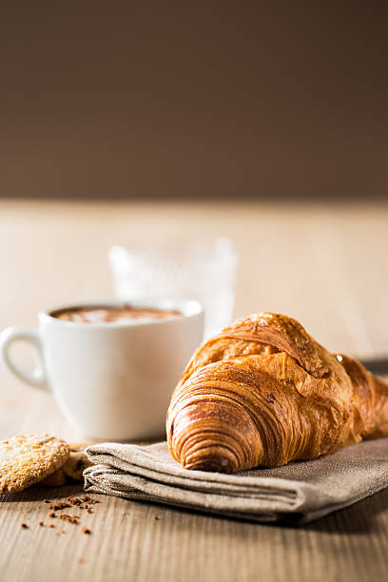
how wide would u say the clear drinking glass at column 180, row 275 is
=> 0.083 m
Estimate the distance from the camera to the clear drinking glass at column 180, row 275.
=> 0.663 m
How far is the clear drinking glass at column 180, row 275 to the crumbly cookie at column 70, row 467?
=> 0.226 m
